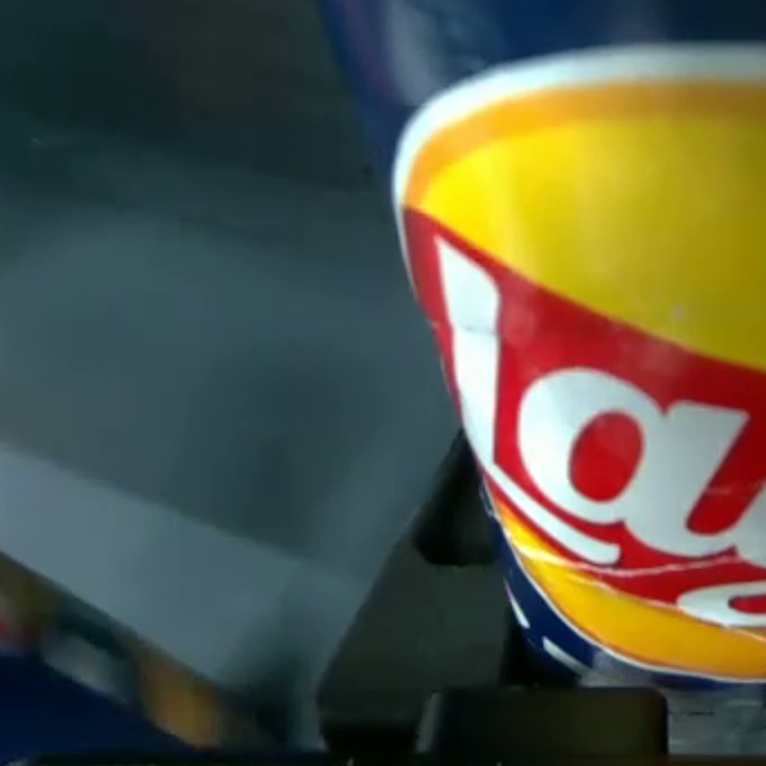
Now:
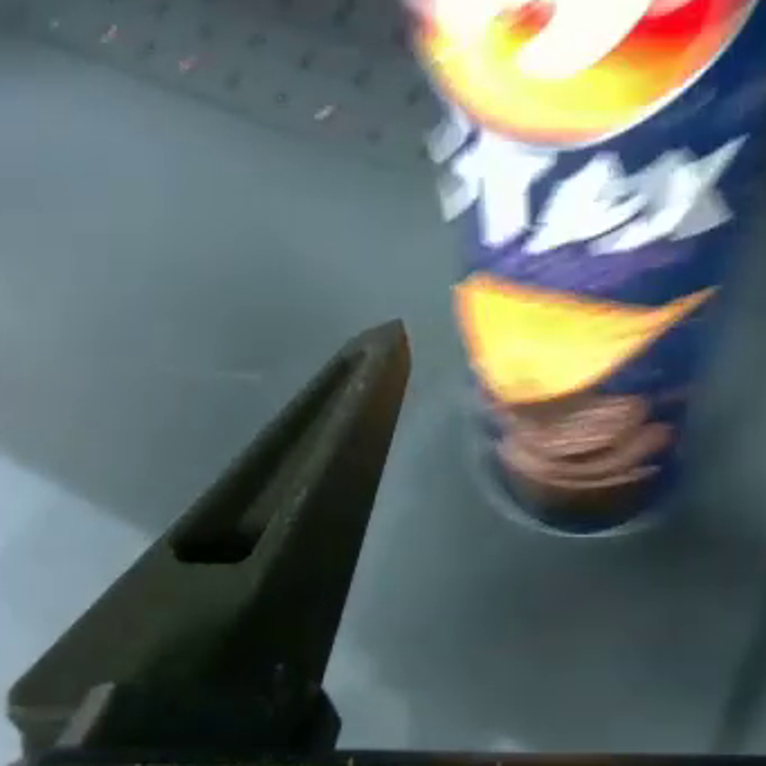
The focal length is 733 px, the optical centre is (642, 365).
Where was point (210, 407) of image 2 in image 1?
[270, 457]
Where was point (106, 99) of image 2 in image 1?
[163, 241]
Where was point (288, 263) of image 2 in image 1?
[313, 351]
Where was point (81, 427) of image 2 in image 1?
[185, 479]
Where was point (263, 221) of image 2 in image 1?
[291, 322]
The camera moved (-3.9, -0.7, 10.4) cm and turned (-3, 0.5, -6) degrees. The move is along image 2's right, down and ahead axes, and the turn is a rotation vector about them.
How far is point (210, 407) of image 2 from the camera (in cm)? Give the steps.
Same point in image 1: (270, 457)
Lens distortion: small
Without the rotation = (270, 457) rotated by (3, -0.5, 6) degrees = (258, 379)
Shift in x = 258 - 210 = 48 px
Pixels from centre = 258 - 642 = -384 px
Depth = (focal length * move right - pixels from centre * move ahead) / shift = (733 * (-3.9) - (-384) * 10.4) / 48 = (-2858.7 - (-3993.6)) / 48 = 1134.9 / 48 = 23.6 cm
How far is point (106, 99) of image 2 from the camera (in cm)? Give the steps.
Same point in image 1: (163, 241)
Lens distortion: small
Without the rotation = (163, 241) rotated by (3, -0.5, 6) degrees = (166, 149)
Shift in x = 166 - 106 = 60 px
Pixels from centre = 166 - 642 = -476 px
Depth = (focal length * move right - pixels from centre * move ahead) / shift = (733 * (-3.9) - (-476) * 10.4) / 60 = (-2858.7 - (-4950.4)) / 60 = 2091.7 / 60 = 34.9 cm
